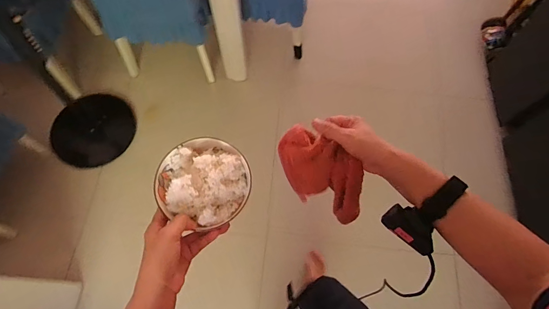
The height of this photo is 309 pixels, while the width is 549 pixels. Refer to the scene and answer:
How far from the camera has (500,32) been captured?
6.019 ft

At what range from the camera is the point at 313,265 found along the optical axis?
1.286 meters

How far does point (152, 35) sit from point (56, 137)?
651mm

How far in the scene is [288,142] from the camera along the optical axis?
0.492m

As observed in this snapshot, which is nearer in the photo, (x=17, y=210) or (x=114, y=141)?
(x=17, y=210)

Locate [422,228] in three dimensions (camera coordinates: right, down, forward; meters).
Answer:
(0.190, 0.095, 0.417)

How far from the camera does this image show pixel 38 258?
1384 mm

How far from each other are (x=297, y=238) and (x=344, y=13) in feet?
5.214

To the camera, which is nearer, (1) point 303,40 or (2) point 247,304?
(2) point 247,304

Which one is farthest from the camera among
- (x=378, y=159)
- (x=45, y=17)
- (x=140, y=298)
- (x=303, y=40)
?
(x=303, y=40)

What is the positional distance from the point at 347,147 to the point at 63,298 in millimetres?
1277

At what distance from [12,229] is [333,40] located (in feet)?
6.913

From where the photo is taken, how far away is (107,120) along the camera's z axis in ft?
5.156

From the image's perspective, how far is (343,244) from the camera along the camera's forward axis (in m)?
1.261

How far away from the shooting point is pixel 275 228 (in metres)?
1.369

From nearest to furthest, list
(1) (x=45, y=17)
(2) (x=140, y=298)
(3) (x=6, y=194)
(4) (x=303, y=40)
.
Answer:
(2) (x=140, y=298), (3) (x=6, y=194), (1) (x=45, y=17), (4) (x=303, y=40)

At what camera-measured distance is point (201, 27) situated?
57.18 inches

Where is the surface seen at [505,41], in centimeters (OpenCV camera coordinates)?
(131.4, -64.2, 184.4)

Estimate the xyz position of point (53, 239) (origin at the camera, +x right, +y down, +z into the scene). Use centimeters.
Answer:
(-97.7, 37.5, 143.1)

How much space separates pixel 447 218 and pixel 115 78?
66.78 inches

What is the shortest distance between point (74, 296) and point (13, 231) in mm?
391

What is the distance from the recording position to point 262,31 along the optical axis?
1.677m

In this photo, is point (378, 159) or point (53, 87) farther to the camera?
point (53, 87)
